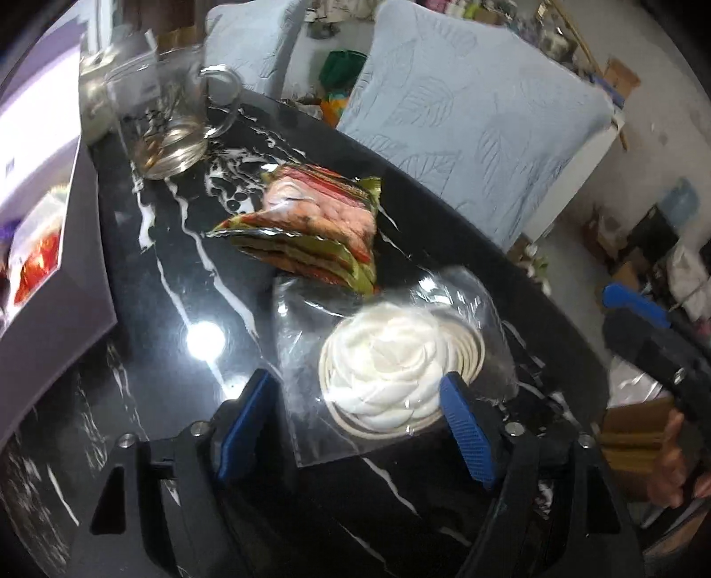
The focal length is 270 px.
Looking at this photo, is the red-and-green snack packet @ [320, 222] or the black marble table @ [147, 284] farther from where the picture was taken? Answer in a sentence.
Between the red-and-green snack packet @ [320, 222] and the black marble table @ [147, 284], the one lying at greater depth is the black marble table.
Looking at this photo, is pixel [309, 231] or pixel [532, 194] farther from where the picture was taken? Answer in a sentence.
Between pixel [309, 231] and pixel [532, 194], the one lying at greater depth is pixel [532, 194].
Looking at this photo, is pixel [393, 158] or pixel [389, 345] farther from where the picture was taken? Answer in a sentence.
Between pixel [393, 158] and pixel [389, 345], the one lying at greater depth is pixel [393, 158].
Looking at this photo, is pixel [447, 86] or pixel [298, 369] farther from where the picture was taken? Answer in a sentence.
Between pixel [447, 86] and pixel [298, 369], the one lying at greater depth is pixel [447, 86].
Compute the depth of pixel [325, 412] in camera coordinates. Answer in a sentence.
The estimated depth of pixel [325, 412] from the camera is 11.2 cm.
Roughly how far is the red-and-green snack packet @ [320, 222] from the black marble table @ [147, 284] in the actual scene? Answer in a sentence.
As the crow flies, the red-and-green snack packet @ [320, 222] to the black marble table @ [147, 284] is 11.9 cm.
